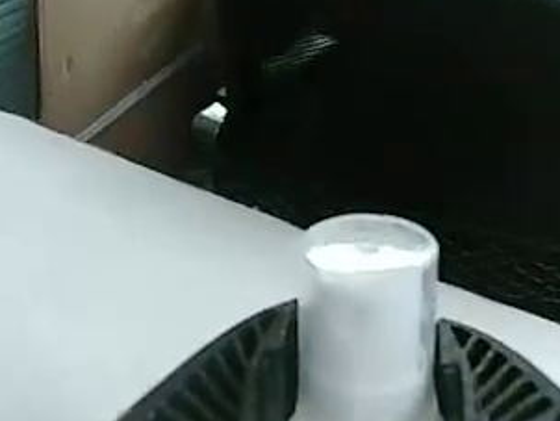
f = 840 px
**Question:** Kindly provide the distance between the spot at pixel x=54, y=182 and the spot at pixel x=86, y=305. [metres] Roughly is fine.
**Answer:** approx. 0.11 metres

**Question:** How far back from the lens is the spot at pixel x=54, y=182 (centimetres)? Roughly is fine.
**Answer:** approx. 56 centimetres

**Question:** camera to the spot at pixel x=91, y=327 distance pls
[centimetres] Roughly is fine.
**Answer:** approx. 46 centimetres

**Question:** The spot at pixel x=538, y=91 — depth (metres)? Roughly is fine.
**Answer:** approx. 0.55 metres

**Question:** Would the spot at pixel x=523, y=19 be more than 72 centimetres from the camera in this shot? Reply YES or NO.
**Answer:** NO

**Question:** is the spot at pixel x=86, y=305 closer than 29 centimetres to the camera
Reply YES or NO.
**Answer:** NO

